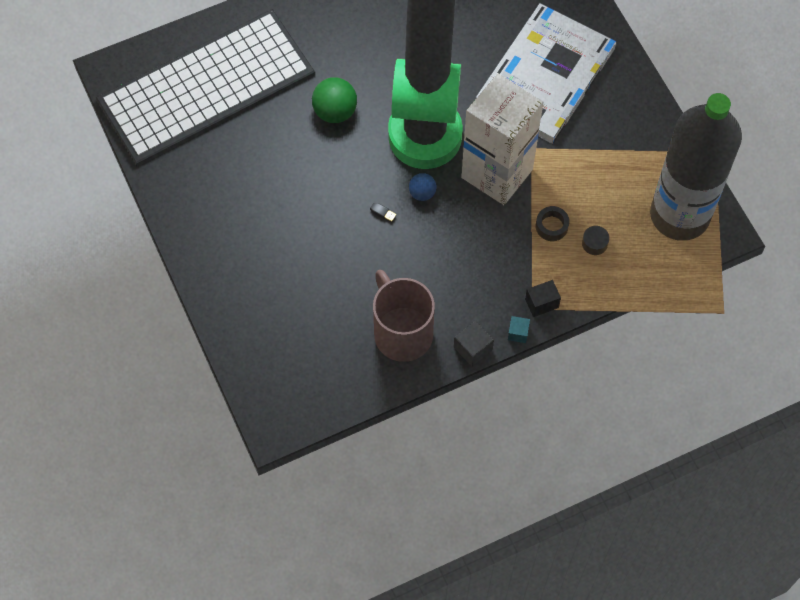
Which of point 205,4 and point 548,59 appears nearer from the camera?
point 548,59

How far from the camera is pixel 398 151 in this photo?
2363mm

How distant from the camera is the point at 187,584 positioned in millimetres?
2897

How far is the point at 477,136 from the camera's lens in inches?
88.06

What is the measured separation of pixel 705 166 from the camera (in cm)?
213.0

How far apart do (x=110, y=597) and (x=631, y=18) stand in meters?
1.563

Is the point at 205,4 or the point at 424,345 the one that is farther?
the point at 205,4

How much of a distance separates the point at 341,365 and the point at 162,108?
0.482 meters

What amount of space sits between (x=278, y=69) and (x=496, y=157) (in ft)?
1.288

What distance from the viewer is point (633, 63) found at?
2453 millimetres

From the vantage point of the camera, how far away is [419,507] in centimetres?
295.3

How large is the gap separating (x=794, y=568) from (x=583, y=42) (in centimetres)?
92.6

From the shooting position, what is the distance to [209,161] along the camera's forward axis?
2387 millimetres

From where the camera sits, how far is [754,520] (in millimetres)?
2072

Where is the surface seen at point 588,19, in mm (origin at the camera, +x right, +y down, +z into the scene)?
(287, -427, 2484)

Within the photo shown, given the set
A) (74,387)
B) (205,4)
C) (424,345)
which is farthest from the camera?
(205,4)

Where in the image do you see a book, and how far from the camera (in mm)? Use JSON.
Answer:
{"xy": [555, 65], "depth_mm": 2428}

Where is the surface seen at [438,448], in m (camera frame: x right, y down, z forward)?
(0.071, 0.273, 2.998)

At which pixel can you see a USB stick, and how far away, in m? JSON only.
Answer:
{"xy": [382, 211], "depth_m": 2.342}
